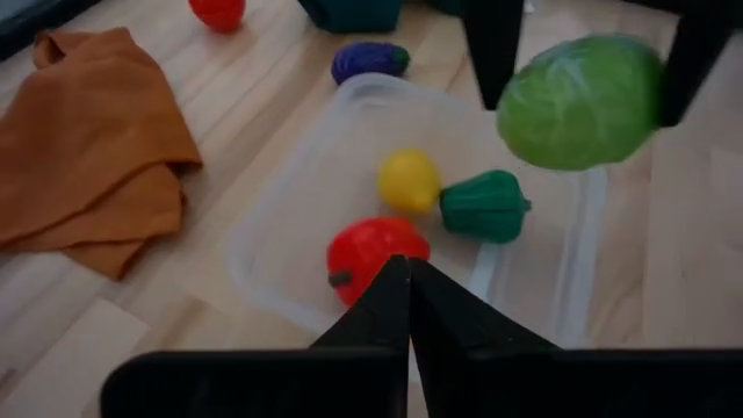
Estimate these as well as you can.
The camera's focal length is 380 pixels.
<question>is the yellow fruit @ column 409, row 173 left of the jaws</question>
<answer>no</answer>
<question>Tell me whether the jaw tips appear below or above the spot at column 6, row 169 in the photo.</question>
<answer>below</answer>
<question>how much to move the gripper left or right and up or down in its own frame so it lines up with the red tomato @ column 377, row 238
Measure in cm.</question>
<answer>left 0.8 centimetres / down 2.8 centimetres</answer>
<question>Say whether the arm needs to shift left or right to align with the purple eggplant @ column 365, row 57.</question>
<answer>left</answer>
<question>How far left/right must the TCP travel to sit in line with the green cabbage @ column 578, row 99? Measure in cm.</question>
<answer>right 4.9 centimetres</answer>
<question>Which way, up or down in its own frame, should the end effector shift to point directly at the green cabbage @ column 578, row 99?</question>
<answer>up</answer>
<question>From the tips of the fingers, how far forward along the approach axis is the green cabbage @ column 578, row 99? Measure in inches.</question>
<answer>roughly 0.7 inches</answer>
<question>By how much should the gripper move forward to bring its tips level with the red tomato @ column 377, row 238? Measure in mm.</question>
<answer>roughly 93 millimetres</answer>
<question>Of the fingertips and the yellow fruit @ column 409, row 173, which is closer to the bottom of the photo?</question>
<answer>the fingertips</answer>
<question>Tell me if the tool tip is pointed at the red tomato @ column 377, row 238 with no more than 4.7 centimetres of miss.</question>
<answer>yes</answer>
